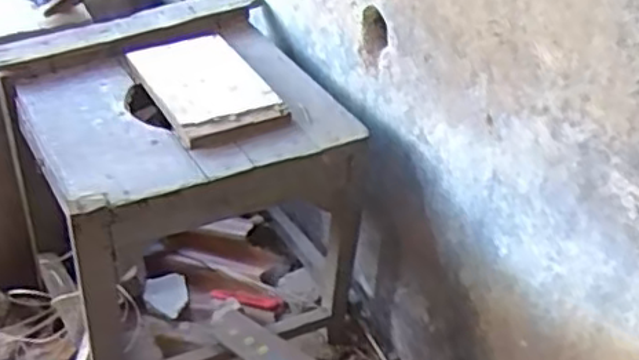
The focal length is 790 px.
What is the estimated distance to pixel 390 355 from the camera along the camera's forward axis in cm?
134.9

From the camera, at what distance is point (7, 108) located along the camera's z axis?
1195mm

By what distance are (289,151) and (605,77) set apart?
42.7cm

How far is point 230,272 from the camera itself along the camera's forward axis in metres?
1.468

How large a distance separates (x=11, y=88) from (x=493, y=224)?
71.9 centimetres

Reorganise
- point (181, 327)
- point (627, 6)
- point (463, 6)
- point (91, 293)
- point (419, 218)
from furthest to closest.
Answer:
1. point (181, 327)
2. point (419, 218)
3. point (91, 293)
4. point (463, 6)
5. point (627, 6)

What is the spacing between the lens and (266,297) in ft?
4.661

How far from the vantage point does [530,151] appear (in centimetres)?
92.4

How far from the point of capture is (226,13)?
1.342 m

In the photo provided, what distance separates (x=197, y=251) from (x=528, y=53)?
813mm

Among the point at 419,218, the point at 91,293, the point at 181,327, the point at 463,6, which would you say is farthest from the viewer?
the point at 181,327

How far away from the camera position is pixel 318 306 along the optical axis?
1326 millimetres

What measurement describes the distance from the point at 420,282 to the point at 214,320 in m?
0.401

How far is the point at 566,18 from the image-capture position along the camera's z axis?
0.816 metres

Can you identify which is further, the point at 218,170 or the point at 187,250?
the point at 187,250

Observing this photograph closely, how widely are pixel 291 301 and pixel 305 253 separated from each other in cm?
10.6

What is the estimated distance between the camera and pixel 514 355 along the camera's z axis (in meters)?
1.085

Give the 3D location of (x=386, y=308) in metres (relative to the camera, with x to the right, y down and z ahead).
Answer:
(0.112, 0.215, 1.322)

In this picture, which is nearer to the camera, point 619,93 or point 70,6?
point 619,93

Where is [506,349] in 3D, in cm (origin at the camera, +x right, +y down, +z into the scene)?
(25.7, 23.4, 109.4)

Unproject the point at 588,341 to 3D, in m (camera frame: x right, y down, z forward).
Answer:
(0.317, 0.190, 0.938)

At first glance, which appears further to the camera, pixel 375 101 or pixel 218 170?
pixel 375 101

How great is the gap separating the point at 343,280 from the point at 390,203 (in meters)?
0.188
